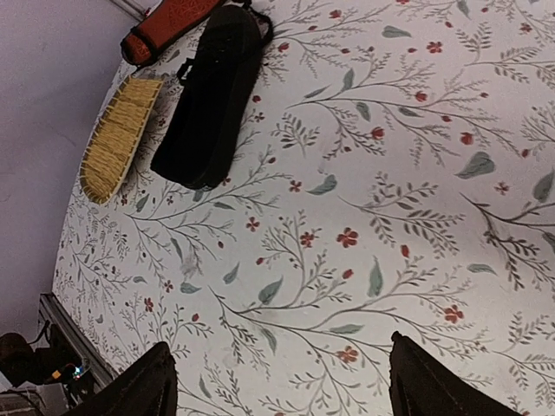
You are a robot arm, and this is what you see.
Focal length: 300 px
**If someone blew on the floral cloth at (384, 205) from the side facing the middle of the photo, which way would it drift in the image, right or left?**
Right.

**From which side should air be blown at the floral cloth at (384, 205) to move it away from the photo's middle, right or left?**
Left.

